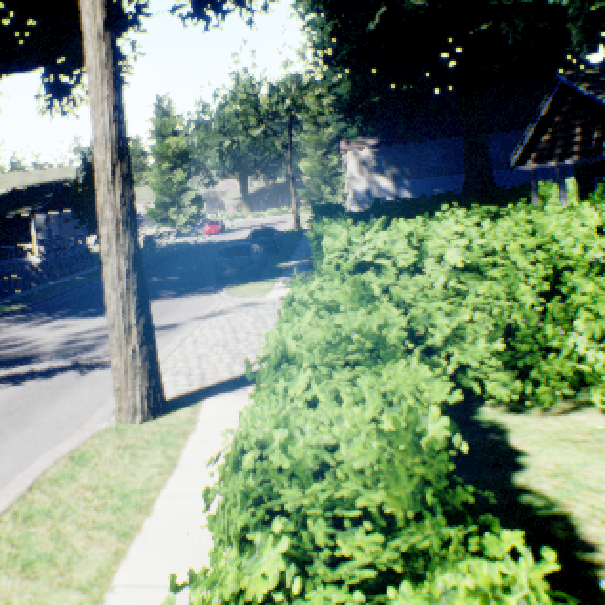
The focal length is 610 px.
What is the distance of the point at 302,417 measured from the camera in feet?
14.6

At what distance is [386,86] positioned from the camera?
44744 mm

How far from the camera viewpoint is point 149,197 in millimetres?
70769

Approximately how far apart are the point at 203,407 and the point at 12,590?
5.05 m

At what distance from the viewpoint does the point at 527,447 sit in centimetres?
874

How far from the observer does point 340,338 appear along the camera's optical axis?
5.69m

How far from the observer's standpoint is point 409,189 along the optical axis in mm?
56611

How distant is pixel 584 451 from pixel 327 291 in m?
3.80

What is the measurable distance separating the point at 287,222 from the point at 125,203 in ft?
222

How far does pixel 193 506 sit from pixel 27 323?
16.5m

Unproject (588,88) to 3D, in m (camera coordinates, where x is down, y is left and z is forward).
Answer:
(-5.03, -6.49, 14.87)

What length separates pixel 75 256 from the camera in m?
38.7

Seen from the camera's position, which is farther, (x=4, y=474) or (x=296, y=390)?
(x=4, y=474)

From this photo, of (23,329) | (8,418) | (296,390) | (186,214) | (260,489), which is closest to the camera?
(260,489)

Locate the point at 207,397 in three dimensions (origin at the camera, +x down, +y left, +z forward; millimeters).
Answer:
(1702, 1811, 11278)

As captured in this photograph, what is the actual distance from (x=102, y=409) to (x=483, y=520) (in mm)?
9383

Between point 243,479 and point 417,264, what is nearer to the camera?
point 243,479

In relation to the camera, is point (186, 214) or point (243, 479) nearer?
point (243, 479)

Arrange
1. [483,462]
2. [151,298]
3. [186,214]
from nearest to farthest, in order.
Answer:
[483,462]
[151,298]
[186,214]

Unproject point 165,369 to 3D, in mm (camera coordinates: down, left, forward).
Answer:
(1465, 3154, 13654)

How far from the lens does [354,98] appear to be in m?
45.6

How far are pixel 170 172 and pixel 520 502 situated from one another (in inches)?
2476

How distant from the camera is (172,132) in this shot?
64.5 metres
